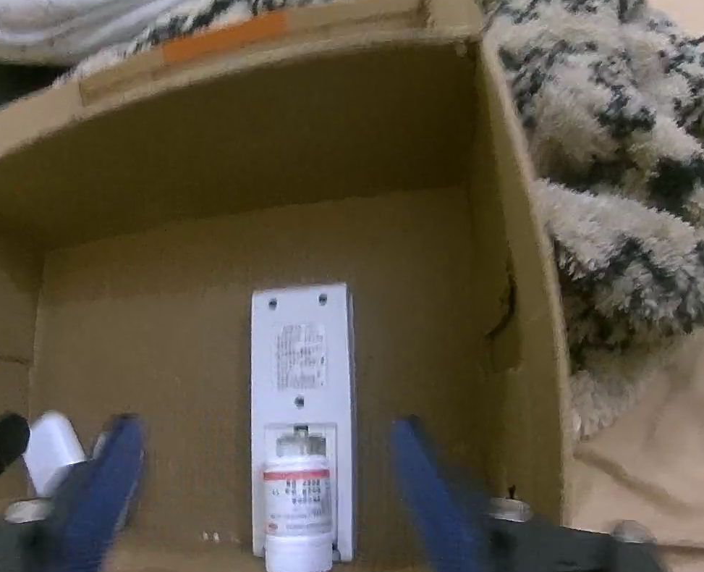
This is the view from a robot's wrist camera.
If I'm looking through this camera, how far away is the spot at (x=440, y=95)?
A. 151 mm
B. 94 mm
A
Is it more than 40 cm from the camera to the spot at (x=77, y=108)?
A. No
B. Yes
A
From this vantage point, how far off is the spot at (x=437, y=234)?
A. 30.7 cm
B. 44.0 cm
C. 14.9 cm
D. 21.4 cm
D
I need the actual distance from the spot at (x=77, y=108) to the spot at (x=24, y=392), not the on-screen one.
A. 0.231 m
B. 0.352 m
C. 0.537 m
A
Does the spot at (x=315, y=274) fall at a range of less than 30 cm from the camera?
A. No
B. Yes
B
